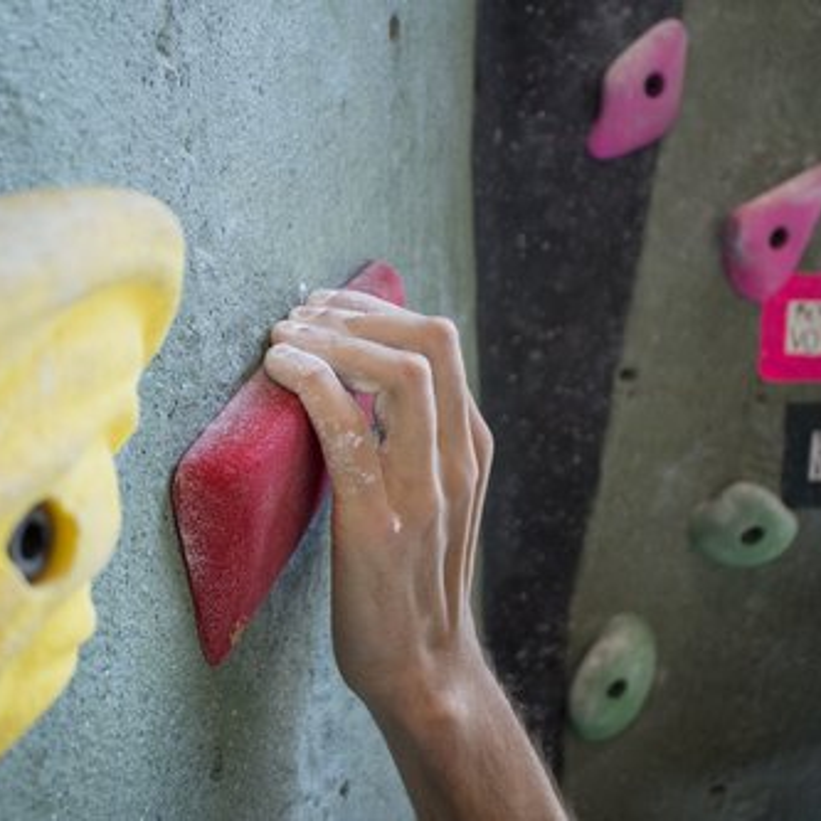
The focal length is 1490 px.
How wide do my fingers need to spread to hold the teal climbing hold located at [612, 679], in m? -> I'd put it at 0.060 m.
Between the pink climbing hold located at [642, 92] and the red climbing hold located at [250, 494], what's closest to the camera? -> The red climbing hold, by the look of it.
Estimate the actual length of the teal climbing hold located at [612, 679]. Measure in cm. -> Looks like 10.9 cm.
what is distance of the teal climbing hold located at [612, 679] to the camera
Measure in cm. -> 121.3 cm from the camera.
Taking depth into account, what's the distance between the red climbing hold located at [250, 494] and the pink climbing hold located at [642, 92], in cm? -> Close to 54.3 cm.
